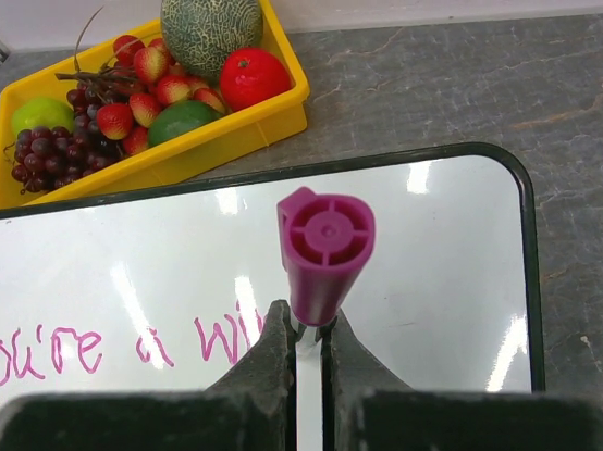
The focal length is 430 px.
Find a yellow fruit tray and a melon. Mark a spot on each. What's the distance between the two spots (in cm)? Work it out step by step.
Yellow fruit tray: pixel (245, 130), depth ≈ 44.6 cm
Melon: pixel (204, 32), depth ≈ 46.0 cm
Offset in the image plane ≈ 12.3 cm
Depth offset = 46.0 - 44.6 = 1.4 cm
Total distance = sqrt(offset in the image plane^2 + depth offset^2) = sqrt(12.3^2 + 1.4^2) = 12.4 cm
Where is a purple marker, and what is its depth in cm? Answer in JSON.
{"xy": [327, 228], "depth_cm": 6.2}
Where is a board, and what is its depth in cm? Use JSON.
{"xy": [138, 290], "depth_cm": 22.9}
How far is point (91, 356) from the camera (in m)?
0.240
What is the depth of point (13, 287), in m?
0.247
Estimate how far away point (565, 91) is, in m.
0.425
